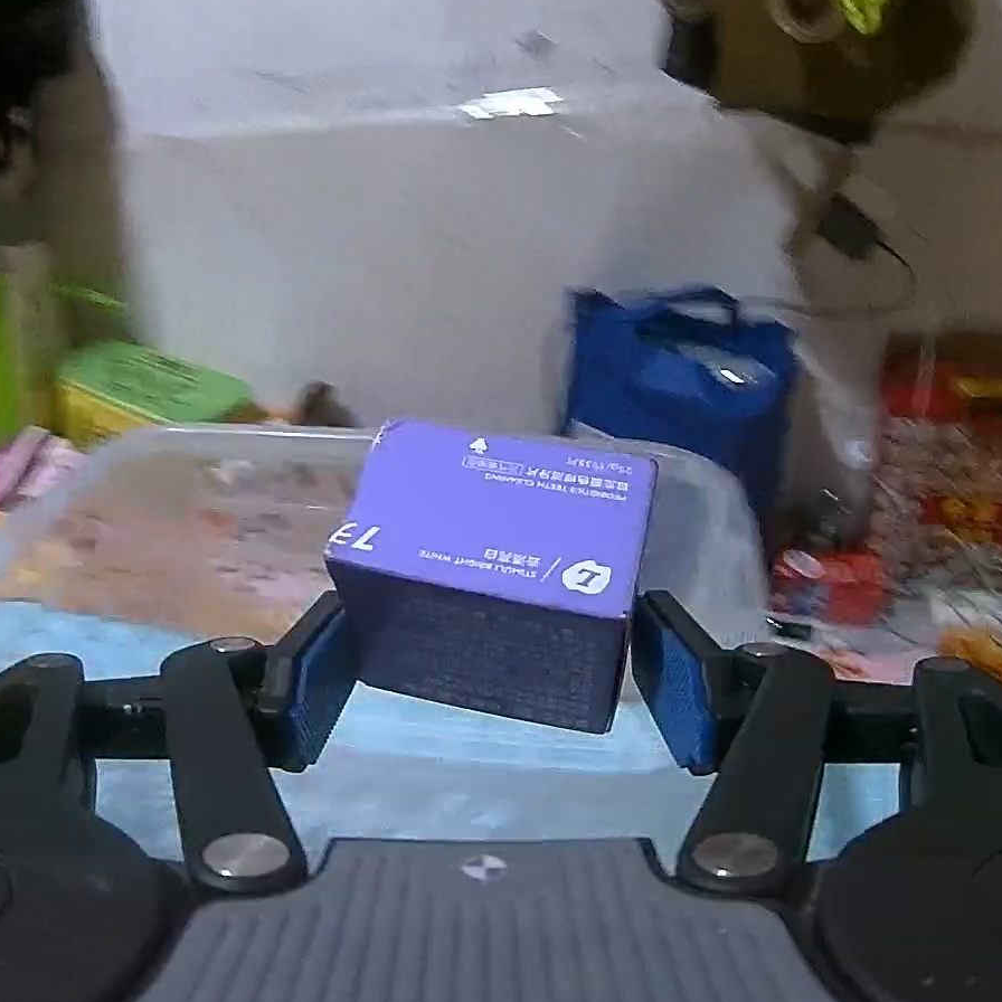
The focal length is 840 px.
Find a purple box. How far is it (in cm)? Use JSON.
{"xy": [479, 561], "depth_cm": 12.5}
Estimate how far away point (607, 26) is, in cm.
84.5
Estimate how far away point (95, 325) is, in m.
1.171
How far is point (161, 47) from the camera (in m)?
0.996
